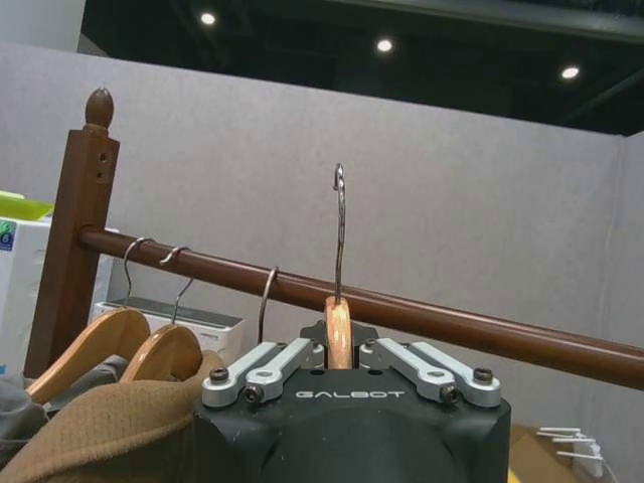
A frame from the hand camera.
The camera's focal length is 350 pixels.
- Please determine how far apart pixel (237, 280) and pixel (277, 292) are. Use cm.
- 4.4 cm
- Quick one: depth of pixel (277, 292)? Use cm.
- 33.3 cm
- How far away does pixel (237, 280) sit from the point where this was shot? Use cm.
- 34.7 cm
